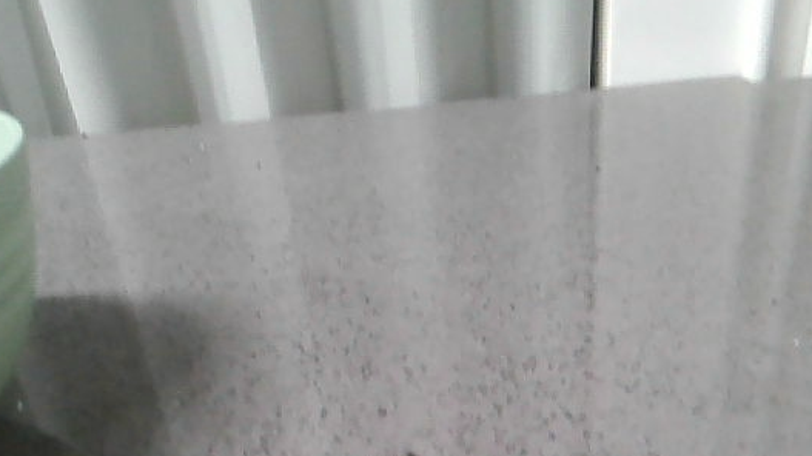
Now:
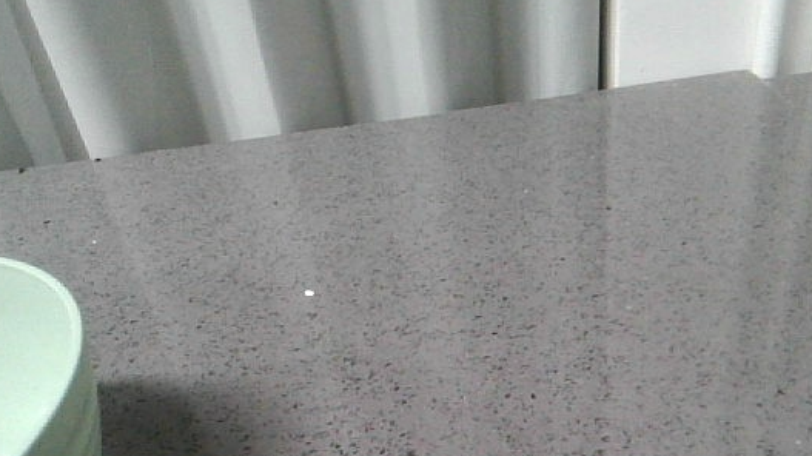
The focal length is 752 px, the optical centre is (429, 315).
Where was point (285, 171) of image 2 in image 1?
[272, 145]
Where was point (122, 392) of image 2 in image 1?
[74, 303]
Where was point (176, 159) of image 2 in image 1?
[163, 135]
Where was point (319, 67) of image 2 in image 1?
[314, 57]
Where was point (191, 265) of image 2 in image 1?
[165, 209]
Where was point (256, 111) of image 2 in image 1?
[248, 97]
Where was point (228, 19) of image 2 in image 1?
[226, 1]
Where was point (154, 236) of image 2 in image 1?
[131, 189]
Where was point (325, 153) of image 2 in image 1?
[314, 132]
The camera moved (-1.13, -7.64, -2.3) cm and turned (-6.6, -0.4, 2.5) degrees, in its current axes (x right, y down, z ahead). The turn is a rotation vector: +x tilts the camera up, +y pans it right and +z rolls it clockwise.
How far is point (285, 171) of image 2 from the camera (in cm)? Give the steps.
In image 1: (272, 145)
Lens distortion: small
Corrected for the turn = (272, 145) rotated by (6.6, 0.4, -2.5) degrees = (263, 59)
Disparity in y = 59 - 171 = -112 px
Pixels from centre = 59 - 315 = -256 px
Depth = (focal length * move down - pixels from centre * move ahead) / disparity = (752 * (-7.64) - (-256) * (-2.3)) / (-112) = (-5745.28 - 588.8) / (-112) = -6334.08 / (-112) = 56.6 cm
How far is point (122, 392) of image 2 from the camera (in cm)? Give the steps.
In image 1: (74, 303)
Lens distortion: small
Corrected for the turn = (74, 303) rotated by (6.6, 0.4, -2.5) degrees = (76, 232)
Disparity in y = 232 - 392 = -160 px
Pixels from centre = 232 - 315 = -83 px
Depth = (focal length * move down - pixels from centre * move ahead) / disparity = (752 * (-7.64) - (-83) * (-2.3)) / (-160) = (-5745.28 - 190.9) / (-160) = -5936.18 / (-160) = 37.1 cm
